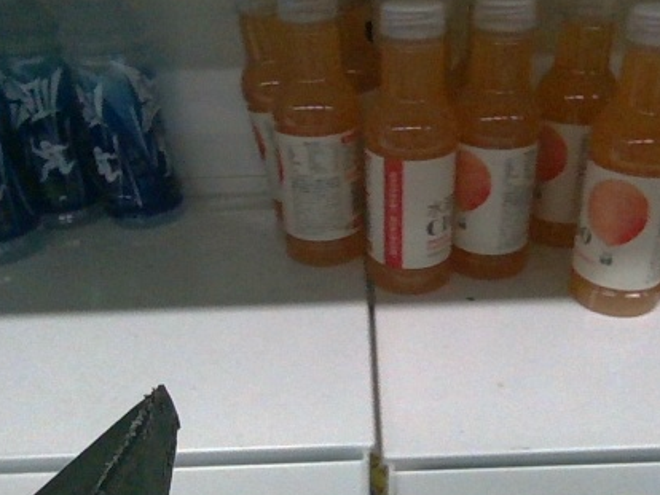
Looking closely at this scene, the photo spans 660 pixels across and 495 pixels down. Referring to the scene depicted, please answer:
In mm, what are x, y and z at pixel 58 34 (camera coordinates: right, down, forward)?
(-209, -165, 520)

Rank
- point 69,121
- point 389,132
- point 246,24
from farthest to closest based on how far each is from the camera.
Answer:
point 69,121, point 246,24, point 389,132

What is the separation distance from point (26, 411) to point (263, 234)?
0.24 metres

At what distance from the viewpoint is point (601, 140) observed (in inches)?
15.25

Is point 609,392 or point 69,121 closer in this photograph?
point 609,392

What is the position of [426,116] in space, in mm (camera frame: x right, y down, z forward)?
(62, -83, 411)

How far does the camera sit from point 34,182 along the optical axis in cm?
55.4

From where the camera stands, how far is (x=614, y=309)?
421mm

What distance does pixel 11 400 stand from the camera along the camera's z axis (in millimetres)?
380

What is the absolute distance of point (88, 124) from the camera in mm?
545

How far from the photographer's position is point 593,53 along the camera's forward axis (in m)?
0.45

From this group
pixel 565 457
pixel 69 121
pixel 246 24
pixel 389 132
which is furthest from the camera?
pixel 69 121

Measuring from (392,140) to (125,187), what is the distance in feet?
0.83

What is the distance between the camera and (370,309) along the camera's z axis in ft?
1.50

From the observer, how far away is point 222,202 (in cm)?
61.2

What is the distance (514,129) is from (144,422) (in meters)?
0.38

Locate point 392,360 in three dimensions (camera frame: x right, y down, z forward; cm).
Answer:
(4.0, 7.1, 39.9)

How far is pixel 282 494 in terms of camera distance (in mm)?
331

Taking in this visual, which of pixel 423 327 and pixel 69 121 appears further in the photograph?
pixel 69 121

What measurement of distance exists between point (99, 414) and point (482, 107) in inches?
11.82

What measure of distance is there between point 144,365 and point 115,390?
1.03 inches

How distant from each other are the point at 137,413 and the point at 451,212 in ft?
1.25

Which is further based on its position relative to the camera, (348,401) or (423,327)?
(423,327)
